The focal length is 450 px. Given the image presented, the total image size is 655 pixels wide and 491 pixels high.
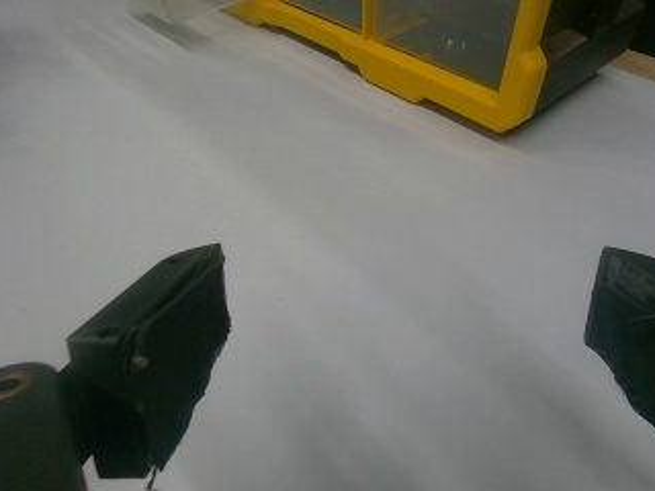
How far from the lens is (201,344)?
0.273 ft

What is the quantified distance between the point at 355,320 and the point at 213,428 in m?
0.067

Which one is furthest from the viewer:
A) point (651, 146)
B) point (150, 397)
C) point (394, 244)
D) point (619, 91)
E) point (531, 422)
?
point (619, 91)

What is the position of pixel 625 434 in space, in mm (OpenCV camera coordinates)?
(104, 66, 146)

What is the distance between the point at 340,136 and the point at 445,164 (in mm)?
68

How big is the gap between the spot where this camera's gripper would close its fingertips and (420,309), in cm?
8.1

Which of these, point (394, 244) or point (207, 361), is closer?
point (207, 361)

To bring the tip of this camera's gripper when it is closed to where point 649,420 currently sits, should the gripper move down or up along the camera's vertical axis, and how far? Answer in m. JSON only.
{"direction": "down", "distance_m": 0.022}

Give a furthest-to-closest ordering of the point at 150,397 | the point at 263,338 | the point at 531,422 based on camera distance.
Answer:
the point at 263,338 > the point at 531,422 > the point at 150,397

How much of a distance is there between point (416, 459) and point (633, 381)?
8.9cm

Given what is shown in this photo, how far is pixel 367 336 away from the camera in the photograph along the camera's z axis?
18.0cm

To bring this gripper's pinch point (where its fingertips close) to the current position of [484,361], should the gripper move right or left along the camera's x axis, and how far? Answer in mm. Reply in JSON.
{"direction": "right", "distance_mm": 44}

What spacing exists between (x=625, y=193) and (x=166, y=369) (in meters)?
0.251

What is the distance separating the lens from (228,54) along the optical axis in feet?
1.207

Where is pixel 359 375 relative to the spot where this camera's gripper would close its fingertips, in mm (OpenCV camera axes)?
(-5, 41, 57)

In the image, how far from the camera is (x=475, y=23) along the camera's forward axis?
251 mm

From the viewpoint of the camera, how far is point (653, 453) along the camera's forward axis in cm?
14.1

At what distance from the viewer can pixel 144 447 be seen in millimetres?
68

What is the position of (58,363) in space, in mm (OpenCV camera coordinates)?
(-104, 46, 180)

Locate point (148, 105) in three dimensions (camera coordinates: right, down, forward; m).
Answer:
(-0.123, -0.097, 0.315)

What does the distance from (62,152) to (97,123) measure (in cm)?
3.4

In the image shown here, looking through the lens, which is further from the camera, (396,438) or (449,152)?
(449,152)

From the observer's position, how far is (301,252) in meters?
0.214

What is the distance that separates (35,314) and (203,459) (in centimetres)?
10.4

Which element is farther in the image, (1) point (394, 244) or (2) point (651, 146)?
(2) point (651, 146)

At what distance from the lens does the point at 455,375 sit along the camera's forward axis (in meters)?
0.166

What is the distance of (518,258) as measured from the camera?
0.668 ft
